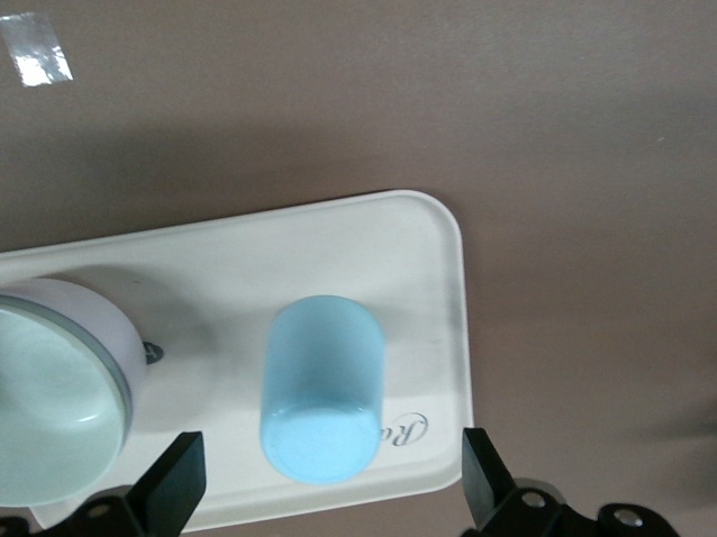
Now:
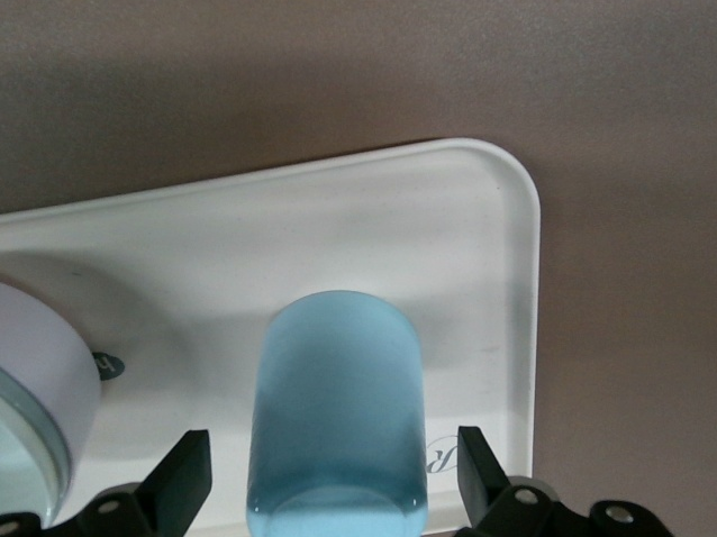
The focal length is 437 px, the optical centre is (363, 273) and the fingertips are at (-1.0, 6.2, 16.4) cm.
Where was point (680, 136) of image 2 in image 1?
[558, 188]
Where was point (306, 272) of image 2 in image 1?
[300, 281]
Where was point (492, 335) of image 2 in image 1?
[437, 331]
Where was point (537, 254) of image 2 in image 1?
[463, 273]
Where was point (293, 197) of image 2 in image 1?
[291, 228]
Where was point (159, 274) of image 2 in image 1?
[195, 282]
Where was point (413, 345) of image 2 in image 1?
[377, 335]
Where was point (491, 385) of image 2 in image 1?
[439, 370]
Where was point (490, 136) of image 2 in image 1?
[426, 188]
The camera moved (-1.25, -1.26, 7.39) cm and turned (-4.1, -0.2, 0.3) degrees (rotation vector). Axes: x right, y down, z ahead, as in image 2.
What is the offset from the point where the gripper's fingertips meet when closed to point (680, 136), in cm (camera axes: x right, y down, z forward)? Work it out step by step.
Same point in image 1: (558, 188)
Lens distortion: small
With the camera's turn undone = (558, 188) rotated by (4.1, 0.2, -0.3) degrees = (563, 154)
Disparity in x = 563 - 680 = -117 px
Pixels from centre = 563 - 363 = 200 px
Depth = (focal length * move right - pixels from centre * move ahead) / disparity = (437 * (-1.25) - 200 * 7.39) / (-117) = (-546.25 - 1478) / (-117) = -2024.25 / (-117) = 17.3 cm
Right of the camera ~ 12.7 cm
Down from the camera ~ -5.5 cm
From the fingertips = (right, down, depth) - fingertips = (12.7, -5.5, 17.3) - (-1.0, 6.2, 16.4) = (13.7, -11.7, 0.9) cm
If I closed now, would that point be between the fingertips? no
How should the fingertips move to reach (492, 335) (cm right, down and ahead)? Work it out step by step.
Same point in image 1: (437, 331)
Lens distortion: small
With the camera's turn undone = (437, 331) rotated by (4.1, 0.2, -0.3) degrees = (438, 299)
Disparity in x = 438 - 492 = -54 px
Pixels from centre = 438 - 363 = 75 px
Depth = (focal length * move right - pixels from centre * move ahead) / disparity = (437 * (-1.25) - 75 * 7.39) / (-54) = (-546.25 - 554.25) / (-54) = -1100.5 / (-54) = 20.4 cm
Right of the camera = (x - centre x) * depth / focal length = (492 - 363) * 20.4 / 437 = 6.0 cm
Down from the camera = (y - centre y) * depth / focal length = (335 - 273) * 20.4 / 437 = 2.9 cm
From the fingertips = (right, down, depth) - fingertips = (6.0, 2.9, 20.4) - (-1.0, 6.2, 16.4) = (7.0, -3.3, 4.0) cm
If I closed now, would that point be between the fingertips? no
